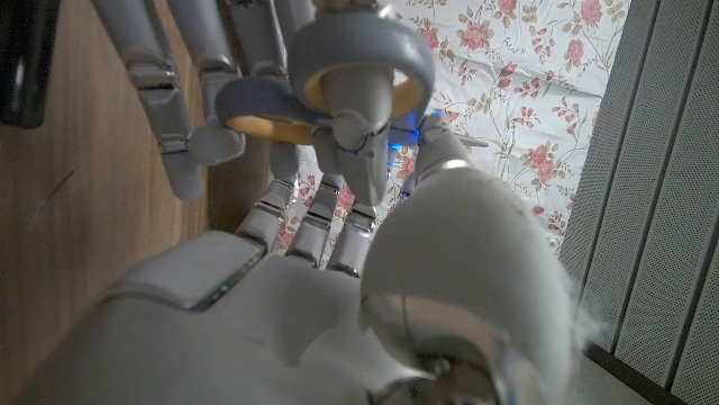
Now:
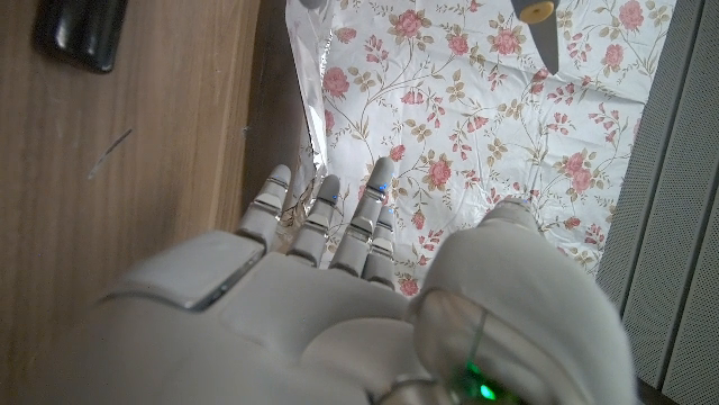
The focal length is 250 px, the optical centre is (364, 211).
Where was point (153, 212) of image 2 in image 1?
[108, 246]
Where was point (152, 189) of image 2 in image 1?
[104, 224]
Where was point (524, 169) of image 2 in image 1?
[492, 162]
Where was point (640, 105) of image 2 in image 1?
[598, 98]
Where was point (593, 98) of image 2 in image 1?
[556, 92]
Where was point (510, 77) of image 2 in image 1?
[479, 72]
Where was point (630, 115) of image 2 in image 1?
[589, 108]
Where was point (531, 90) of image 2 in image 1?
[499, 85]
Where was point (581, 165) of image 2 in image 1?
[545, 157]
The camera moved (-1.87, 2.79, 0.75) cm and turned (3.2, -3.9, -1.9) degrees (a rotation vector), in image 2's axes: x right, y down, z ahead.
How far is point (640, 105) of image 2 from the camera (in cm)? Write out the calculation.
Match in image 1: (598, 98)
Lens distortion: small, but non-square pixels can throw off triangulation
Depth ≈ 64.3 cm
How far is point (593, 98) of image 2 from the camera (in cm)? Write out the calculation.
Match in image 1: (556, 92)
Lens distortion: small, but non-square pixels can throw off triangulation
Depth ≈ 64.1 cm
